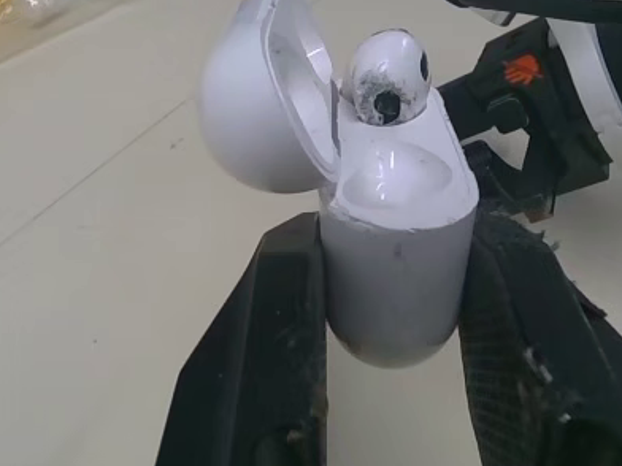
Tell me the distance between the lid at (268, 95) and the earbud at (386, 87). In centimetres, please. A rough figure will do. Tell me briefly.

It comes to 2 centimeters.

